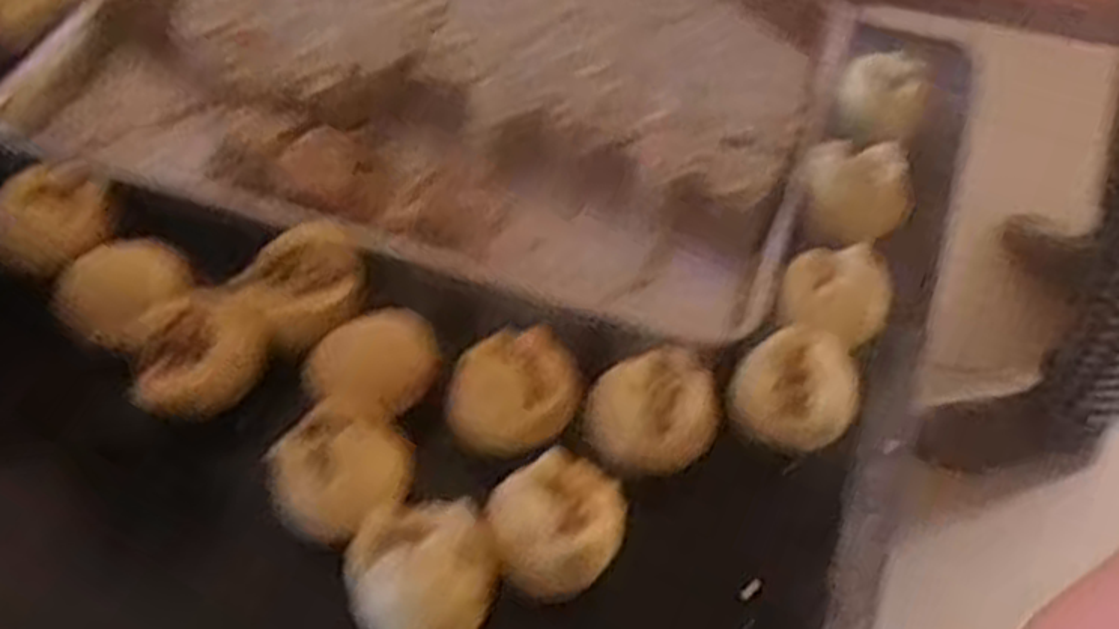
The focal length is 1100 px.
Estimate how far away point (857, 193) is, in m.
0.801
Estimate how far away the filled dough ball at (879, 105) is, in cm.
86.5
